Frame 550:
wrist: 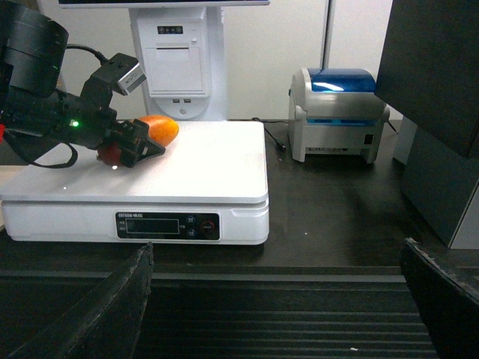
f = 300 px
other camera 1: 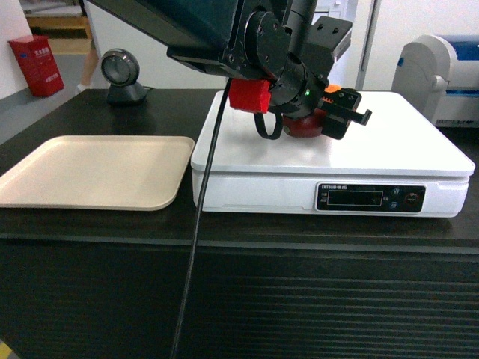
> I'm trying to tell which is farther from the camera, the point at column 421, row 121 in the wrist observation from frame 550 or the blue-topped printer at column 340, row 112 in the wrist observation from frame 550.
The blue-topped printer at column 340, row 112 in the wrist observation from frame 550.
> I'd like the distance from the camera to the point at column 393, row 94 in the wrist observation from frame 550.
Roughly 451 mm.
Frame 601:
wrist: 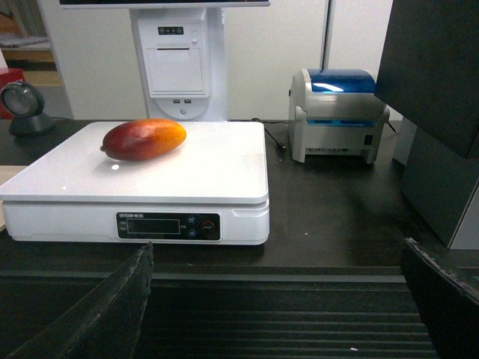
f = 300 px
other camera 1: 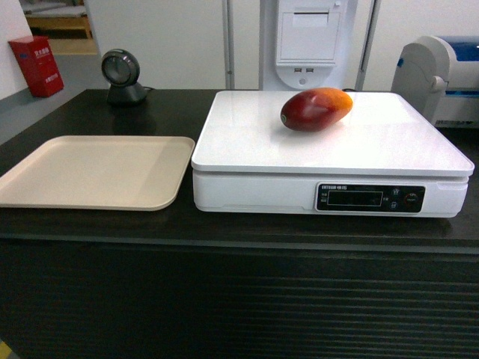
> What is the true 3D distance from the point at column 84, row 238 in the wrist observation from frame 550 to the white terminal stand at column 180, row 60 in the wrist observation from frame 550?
Roughly 379 mm.
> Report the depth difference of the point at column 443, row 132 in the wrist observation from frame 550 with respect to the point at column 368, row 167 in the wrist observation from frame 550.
Roughly -306 mm.
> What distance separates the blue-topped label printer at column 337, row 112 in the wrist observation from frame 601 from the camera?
Roughly 582 mm.
